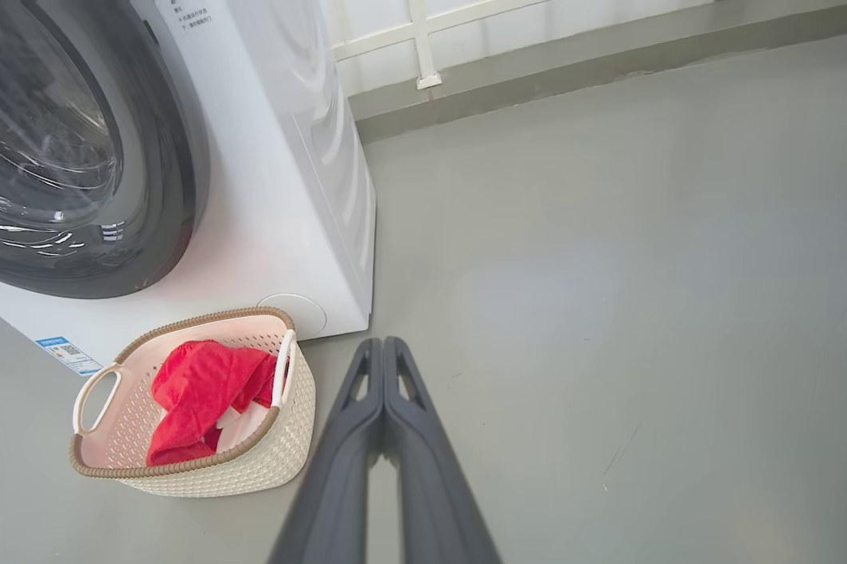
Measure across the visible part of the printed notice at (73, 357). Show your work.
Actual span ≈ 9.9 cm
Edge pixels: (47, 338), (93, 372)
Span in pixels = √((93 - 47)² + (372 - 338)²) = 57 px
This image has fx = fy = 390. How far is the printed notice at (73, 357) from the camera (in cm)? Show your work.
Depth = focal length × actual span / span in pixels = 390 × 9.9 / 57 = 67.7 cm
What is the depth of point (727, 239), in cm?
53.1
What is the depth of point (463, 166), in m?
0.895
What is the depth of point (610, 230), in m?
0.615
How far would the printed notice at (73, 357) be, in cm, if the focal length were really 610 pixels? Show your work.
Depth = focal length × actual span / span in pixels = 610 × 9.9 / 57 = 105.9 cm
